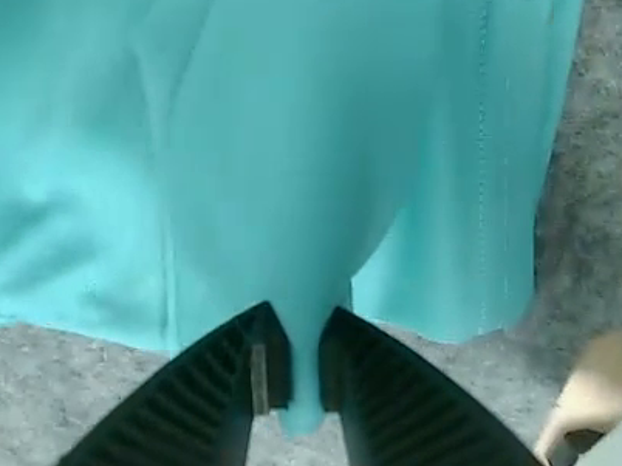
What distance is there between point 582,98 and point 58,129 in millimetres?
133

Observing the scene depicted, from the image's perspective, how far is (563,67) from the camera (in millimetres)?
177

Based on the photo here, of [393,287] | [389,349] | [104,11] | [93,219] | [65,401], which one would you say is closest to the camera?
[389,349]

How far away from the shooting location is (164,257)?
0.600 feet

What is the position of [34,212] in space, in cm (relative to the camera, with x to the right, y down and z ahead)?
(-6.9, -0.5, 17.8)

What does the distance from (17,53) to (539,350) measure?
0.168 m

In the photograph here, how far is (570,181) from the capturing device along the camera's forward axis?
0.628ft

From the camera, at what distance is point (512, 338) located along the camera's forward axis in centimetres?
21.5

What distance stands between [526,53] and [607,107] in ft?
0.091

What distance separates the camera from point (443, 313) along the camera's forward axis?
0.640 feet

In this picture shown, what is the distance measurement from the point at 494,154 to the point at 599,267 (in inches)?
1.97

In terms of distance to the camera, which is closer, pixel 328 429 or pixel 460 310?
pixel 460 310

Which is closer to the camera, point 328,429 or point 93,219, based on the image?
point 93,219

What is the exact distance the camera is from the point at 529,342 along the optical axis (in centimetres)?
21.6

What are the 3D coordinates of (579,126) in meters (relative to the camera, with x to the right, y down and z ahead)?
(0.072, -0.029, 0.184)

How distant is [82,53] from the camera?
16.2 cm

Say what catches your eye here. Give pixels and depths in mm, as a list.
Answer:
- sleeve [498, 140]: 185 mm

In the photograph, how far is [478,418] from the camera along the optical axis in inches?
3.88
